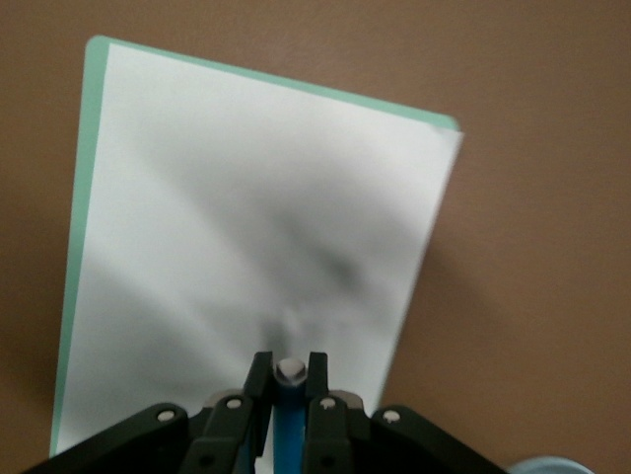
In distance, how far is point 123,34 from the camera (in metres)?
0.214

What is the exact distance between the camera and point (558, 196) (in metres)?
0.225

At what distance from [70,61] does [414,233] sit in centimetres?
22.4

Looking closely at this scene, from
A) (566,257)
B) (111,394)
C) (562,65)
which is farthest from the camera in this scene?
(111,394)

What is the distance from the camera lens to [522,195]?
8.87 inches

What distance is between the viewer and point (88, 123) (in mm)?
224

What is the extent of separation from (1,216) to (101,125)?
90 mm

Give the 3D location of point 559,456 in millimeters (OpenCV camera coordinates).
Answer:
(166, 150, 260)

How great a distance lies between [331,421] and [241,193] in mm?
152

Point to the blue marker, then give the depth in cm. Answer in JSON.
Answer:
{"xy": [287, 425], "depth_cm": 15.3}

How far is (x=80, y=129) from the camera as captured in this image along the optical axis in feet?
0.738

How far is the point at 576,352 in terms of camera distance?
244 mm

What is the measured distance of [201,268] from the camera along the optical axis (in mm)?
238

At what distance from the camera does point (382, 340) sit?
9.63 inches

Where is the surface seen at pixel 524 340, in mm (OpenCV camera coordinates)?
(133, 65, 244)

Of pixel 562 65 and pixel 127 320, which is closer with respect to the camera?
pixel 562 65

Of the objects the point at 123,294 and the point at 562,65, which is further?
the point at 123,294

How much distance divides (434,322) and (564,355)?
0.088m
